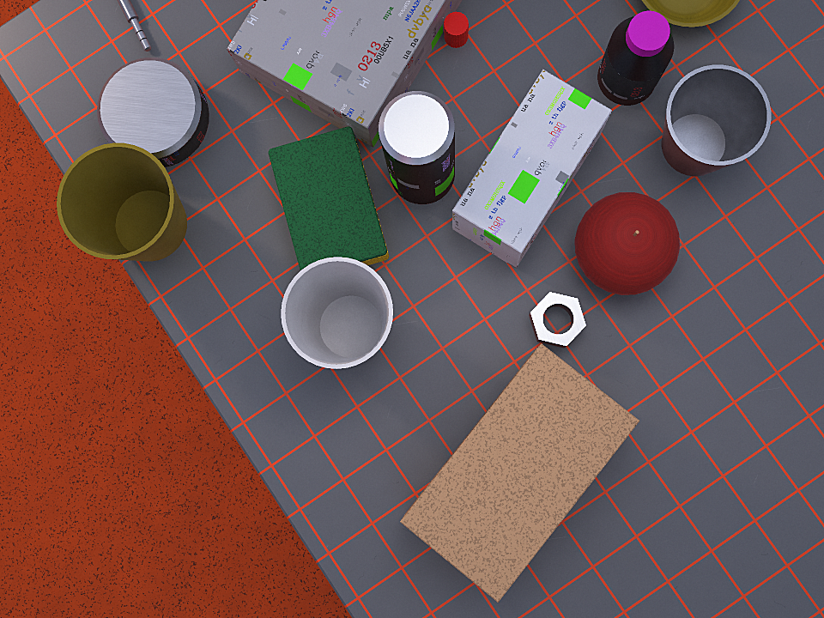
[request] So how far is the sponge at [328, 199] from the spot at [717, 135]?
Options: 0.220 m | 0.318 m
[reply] 0.318 m
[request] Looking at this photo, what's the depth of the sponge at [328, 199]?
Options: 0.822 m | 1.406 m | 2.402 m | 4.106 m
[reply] 0.822 m
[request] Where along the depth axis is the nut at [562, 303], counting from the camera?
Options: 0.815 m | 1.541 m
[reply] 0.815 m
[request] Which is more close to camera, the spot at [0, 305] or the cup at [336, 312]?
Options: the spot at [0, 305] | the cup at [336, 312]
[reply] the cup at [336, 312]
